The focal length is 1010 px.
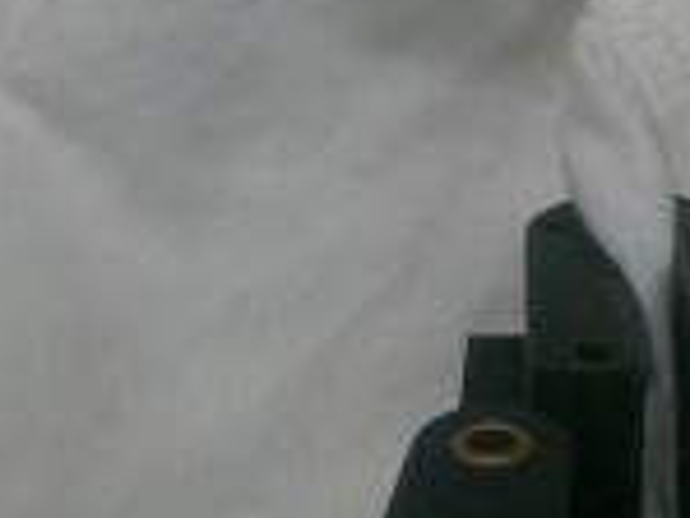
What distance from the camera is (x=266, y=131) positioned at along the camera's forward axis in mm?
114

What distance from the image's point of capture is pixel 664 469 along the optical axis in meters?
0.080

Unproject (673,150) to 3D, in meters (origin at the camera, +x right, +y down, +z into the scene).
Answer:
(0.034, -0.011, 0.099)

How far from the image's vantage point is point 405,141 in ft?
0.378

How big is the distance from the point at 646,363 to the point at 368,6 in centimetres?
6.3

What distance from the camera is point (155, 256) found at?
10.7cm

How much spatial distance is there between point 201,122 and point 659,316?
54 mm

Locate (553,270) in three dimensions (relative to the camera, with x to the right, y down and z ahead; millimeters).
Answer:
(19, 1, 88)

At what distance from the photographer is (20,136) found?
10.7cm

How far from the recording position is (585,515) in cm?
7.6

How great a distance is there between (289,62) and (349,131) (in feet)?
0.035

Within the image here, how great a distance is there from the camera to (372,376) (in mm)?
102

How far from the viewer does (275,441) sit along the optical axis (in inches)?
3.94

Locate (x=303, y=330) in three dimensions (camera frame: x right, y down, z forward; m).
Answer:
(-0.004, 0.007, 0.104)

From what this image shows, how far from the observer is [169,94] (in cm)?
11.3

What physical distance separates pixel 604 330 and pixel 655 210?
19 millimetres

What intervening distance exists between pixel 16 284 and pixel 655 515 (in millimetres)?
64

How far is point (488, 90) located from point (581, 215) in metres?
0.028
